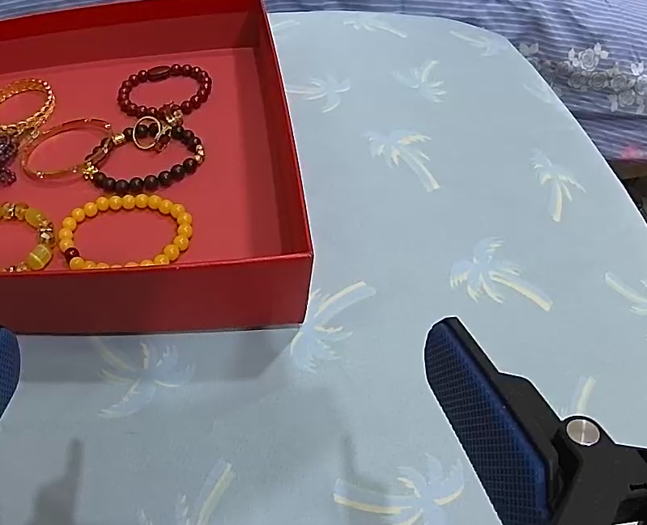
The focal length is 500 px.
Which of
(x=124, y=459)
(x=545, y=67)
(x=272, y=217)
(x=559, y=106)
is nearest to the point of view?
(x=124, y=459)

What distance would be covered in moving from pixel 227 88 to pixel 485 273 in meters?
0.20

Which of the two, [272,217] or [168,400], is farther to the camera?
[272,217]

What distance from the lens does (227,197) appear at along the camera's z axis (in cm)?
26.0

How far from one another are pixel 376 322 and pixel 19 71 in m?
0.33

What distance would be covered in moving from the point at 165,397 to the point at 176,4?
271mm

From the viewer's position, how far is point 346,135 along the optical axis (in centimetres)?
29.7

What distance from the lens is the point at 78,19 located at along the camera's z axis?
0.30 metres

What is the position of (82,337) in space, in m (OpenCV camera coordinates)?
(-0.105, 0.036, 0.204)

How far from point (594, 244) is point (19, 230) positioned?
32.1 centimetres

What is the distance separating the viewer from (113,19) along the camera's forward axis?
1.019 feet

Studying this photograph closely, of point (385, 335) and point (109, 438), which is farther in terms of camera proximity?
point (385, 335)

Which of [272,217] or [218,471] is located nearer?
[218,471]

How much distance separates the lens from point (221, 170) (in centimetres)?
27.1

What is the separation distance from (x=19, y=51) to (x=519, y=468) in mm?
402

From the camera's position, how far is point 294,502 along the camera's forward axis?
0.578 feet

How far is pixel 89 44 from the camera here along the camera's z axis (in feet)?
1.05

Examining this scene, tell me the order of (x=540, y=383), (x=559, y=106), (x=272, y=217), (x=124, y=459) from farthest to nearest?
(x=559, y=106)
(x=272, y=217)
(x=540, y=383)
(x=124, y=459)

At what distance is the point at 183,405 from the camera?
194 mm

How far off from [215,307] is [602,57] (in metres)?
0.50

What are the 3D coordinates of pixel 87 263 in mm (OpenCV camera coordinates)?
(-110, 2, 220)

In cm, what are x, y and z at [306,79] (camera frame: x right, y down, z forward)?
(-0.9, -12.5, 33.0)

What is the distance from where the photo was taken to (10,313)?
0.18 meters
